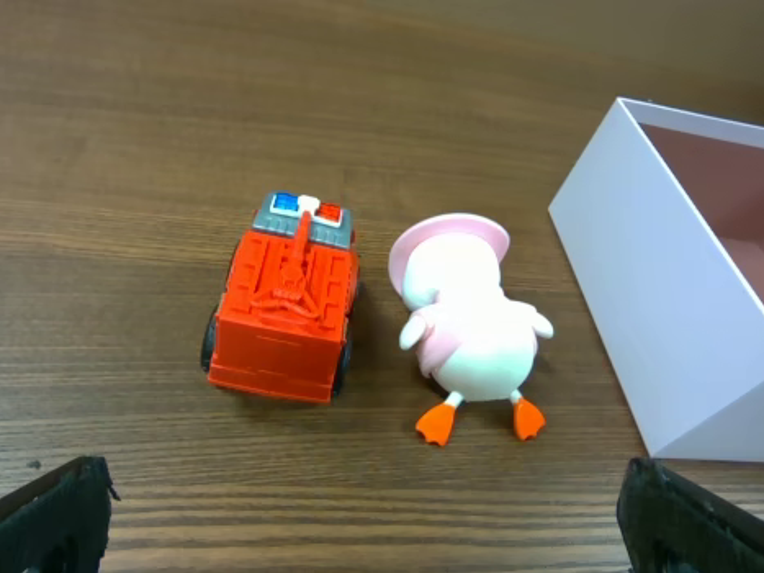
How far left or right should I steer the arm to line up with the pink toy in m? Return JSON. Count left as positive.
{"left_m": -0.048}
